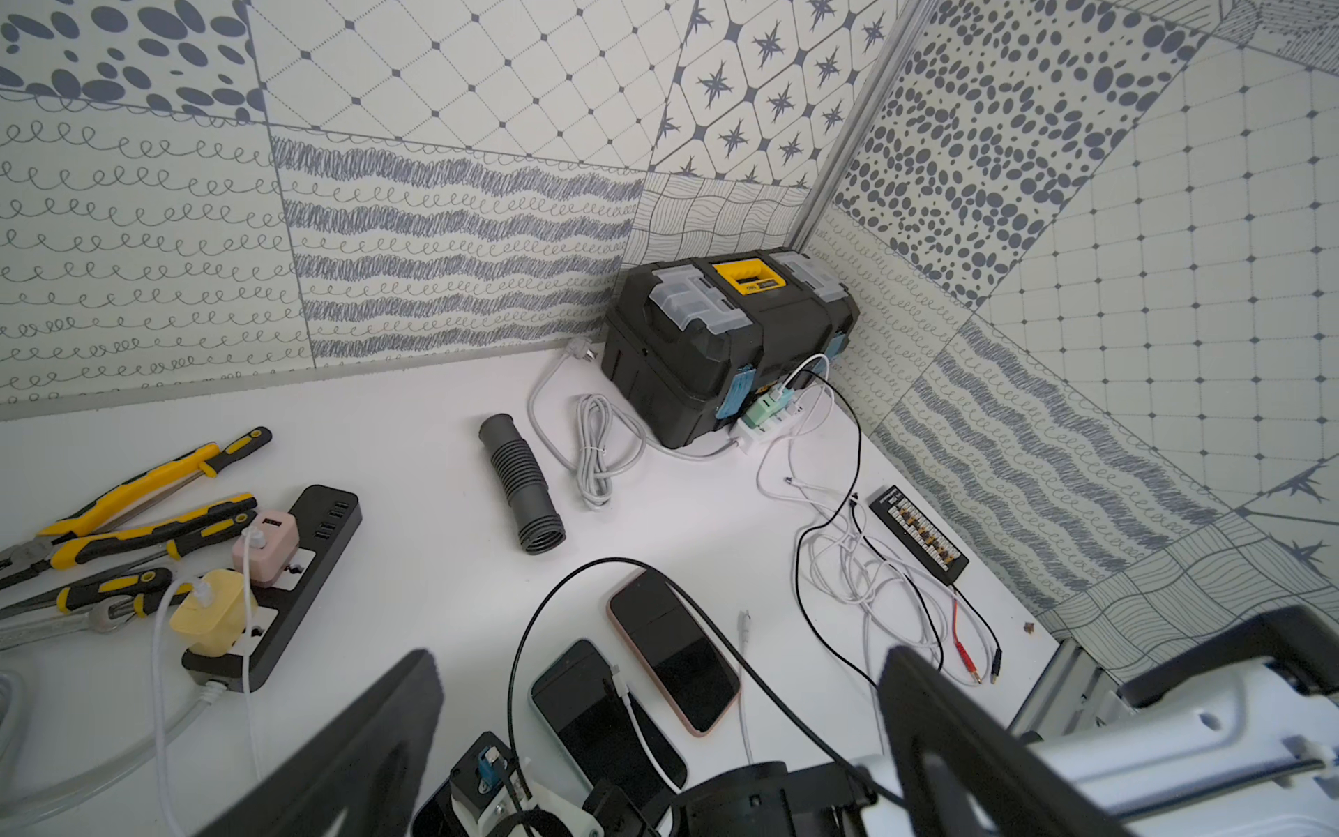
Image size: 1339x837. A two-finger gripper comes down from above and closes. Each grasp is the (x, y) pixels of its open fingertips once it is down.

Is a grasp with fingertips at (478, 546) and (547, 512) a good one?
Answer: No

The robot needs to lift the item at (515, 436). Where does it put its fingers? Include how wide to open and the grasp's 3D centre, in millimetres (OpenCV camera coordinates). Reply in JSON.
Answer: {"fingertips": [[480, 490], [551, 467]], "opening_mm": 87, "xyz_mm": [-168, 77, 551]}

